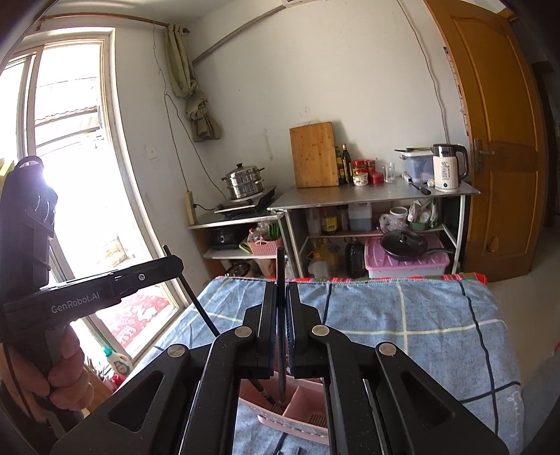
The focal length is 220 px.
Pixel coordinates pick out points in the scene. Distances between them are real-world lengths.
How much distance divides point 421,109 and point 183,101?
68.49 inches

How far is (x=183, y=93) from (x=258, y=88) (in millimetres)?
579

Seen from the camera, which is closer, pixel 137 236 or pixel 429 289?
pixel 429 289

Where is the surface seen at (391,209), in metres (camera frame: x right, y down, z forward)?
(0.788, -0.179, 1.352)

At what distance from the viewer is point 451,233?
1.036 m

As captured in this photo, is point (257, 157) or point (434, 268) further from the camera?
point (257, 157)

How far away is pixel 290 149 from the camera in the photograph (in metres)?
1.481

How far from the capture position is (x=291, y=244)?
129.1 cm

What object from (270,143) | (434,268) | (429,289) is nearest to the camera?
(429,289)

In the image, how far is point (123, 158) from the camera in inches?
40.65

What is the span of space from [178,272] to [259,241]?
1164mm

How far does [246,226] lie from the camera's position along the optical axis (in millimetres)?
1503

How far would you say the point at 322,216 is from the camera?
1.466 metres

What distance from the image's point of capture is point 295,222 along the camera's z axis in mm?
1322

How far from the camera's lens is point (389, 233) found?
1222 millimetres

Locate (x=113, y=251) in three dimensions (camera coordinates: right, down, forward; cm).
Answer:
(-299.4, 29.7, 305.2)

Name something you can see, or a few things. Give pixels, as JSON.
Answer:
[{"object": "window", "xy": [70, 175]}]

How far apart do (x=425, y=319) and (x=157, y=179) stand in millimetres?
1495
